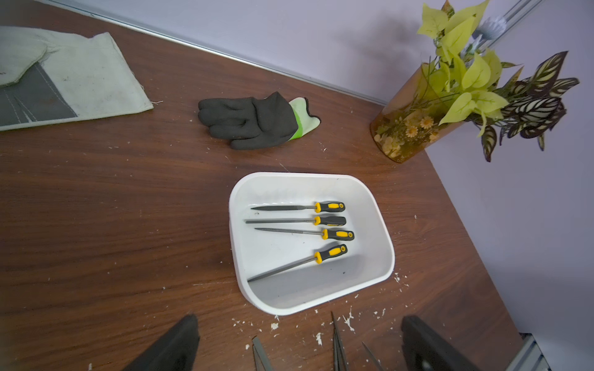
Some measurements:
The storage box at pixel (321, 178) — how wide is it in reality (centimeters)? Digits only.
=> 16
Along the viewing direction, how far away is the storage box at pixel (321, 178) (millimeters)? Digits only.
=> 322
